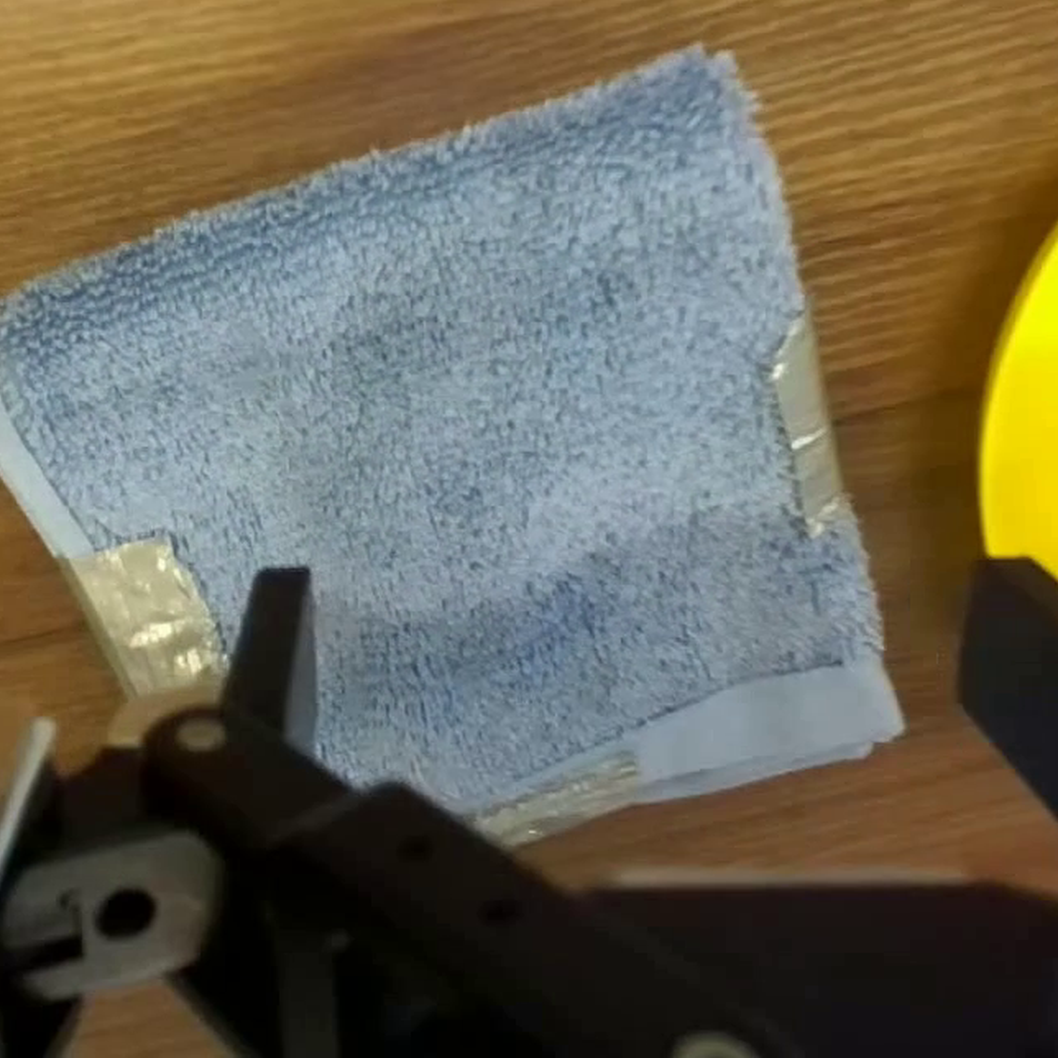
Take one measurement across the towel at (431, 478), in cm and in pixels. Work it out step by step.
Physical span ≈ 15.3 cm
Opposite edges: (329, 167), (534, 792)
Apparent span = √((534 − 329)² + (792 − 167)²) = 658 px
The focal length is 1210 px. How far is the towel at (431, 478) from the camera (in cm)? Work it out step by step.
Distance = focal length × physical span ÷ apparent span = 1210 × 15.3 ÷ 658 = 28.1 cm
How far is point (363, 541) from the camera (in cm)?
27.0
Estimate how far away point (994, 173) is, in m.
0.256
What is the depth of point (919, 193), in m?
0.256
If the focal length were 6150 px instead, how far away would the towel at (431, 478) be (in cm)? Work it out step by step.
Distance = focal length × physical span ÷ apparent span = 6150 × 15.3 ÷ 658 = 143.0 cm
